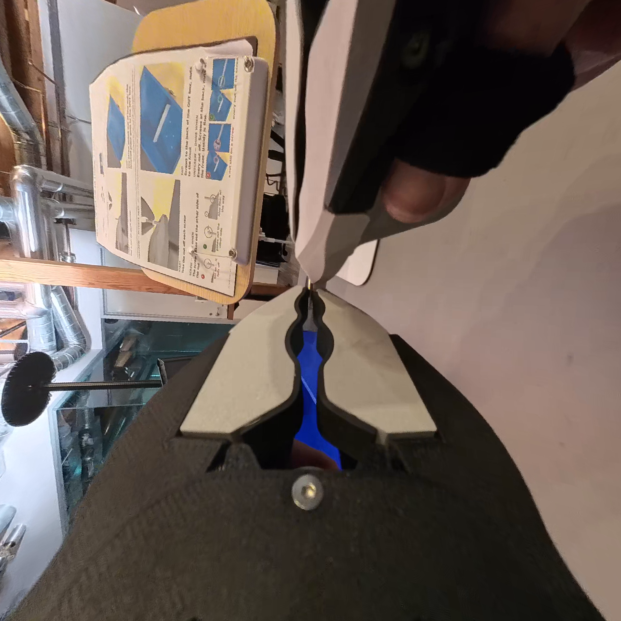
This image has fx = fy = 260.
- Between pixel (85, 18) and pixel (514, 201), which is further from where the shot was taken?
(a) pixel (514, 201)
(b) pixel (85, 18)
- b
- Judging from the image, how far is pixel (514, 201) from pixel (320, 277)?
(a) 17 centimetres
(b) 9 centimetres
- a
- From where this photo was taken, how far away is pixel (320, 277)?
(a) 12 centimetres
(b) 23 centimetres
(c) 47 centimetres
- a
